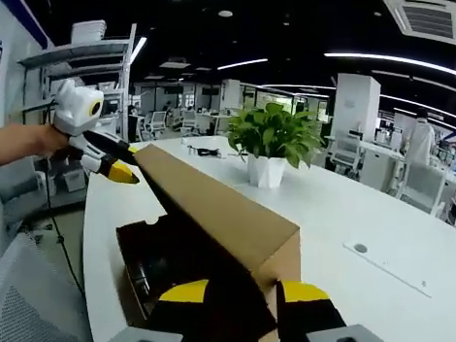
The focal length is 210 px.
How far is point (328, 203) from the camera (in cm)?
71.2
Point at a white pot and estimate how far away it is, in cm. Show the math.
Location: (265, 170)
Opposite edges: (247, 170), (282, 174)
Size in the image = √((282 − 247)² + (174 − 170)²) = 35 px
Real size ≈ 13.6 cm
Distance from the camera = focal length × real size / size in the image = 210 × 13.6 / 35 = 81.6 cm
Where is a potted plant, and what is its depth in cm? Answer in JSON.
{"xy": [276, 137], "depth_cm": 69.4}
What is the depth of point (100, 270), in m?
0.32
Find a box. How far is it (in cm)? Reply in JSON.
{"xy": [179, 244], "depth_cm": 39.7}
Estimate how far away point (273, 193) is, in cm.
75.4
